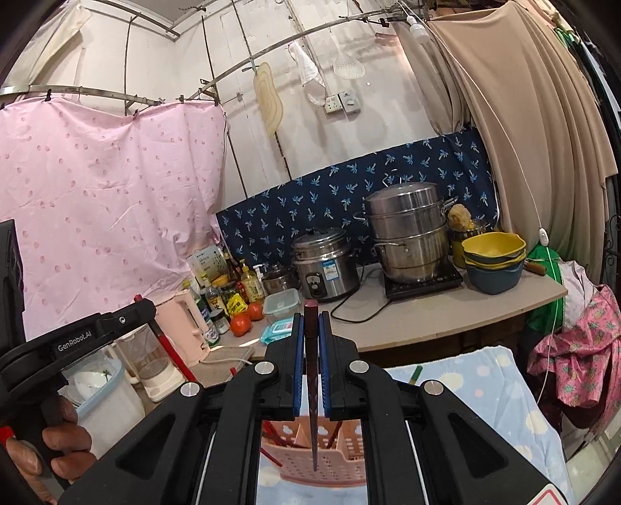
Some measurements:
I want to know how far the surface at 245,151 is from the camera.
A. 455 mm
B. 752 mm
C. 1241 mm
C. 1241 mm
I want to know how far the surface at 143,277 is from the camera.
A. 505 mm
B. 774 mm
B. 774 mm
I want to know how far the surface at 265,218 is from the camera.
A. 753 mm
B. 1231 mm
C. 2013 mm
B. 1231 mm
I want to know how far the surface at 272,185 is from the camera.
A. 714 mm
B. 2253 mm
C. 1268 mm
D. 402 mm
C. 1268 mm
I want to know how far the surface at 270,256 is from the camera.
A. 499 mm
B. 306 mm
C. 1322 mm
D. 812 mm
C. 1322 mm
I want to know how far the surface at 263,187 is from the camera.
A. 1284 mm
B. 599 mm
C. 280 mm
A. 1284 mm
